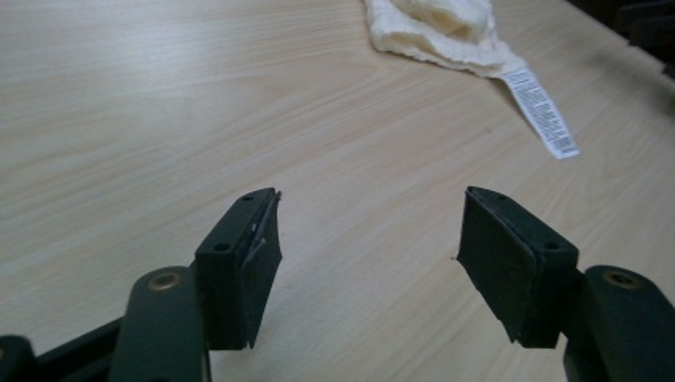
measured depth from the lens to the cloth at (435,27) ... 0.298 meters.
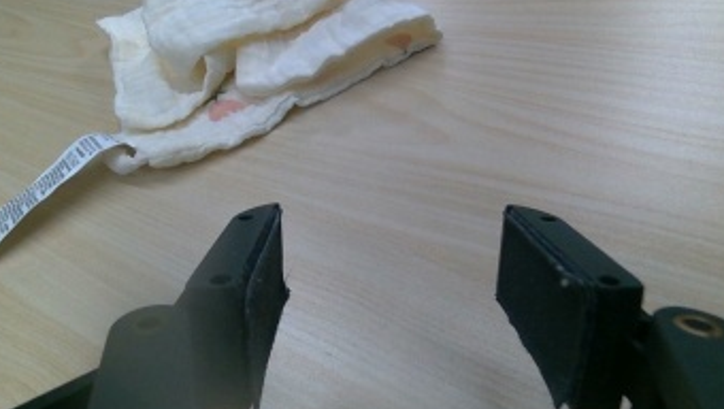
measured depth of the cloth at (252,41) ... 0.224 meters.
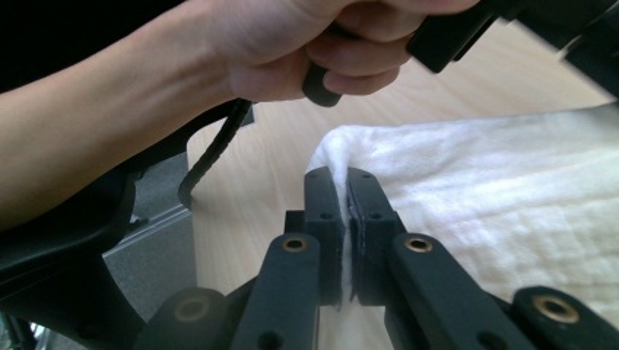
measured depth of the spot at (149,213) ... 1.359 meters.
